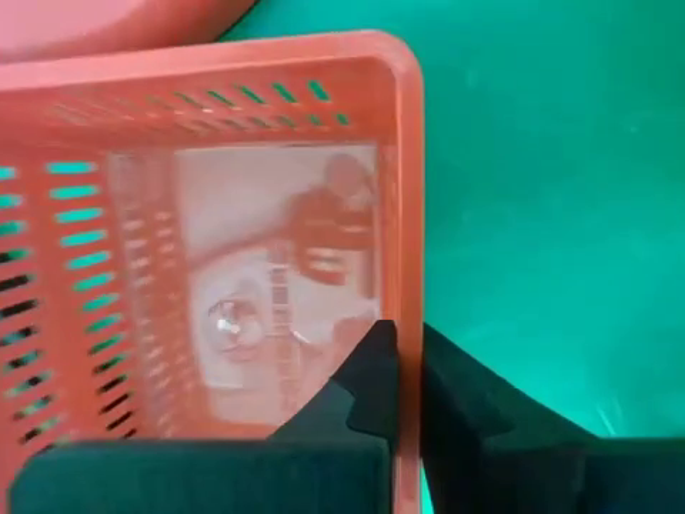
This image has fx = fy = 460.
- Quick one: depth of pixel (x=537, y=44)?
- Approx. 5.0 inches
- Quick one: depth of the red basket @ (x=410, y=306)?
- Approx. 3.2 inches
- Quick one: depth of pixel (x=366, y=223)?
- Approx. 5.9 inches
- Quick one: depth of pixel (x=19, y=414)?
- Approx. 5.4 inches
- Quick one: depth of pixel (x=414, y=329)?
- Approx. 3.2 inches
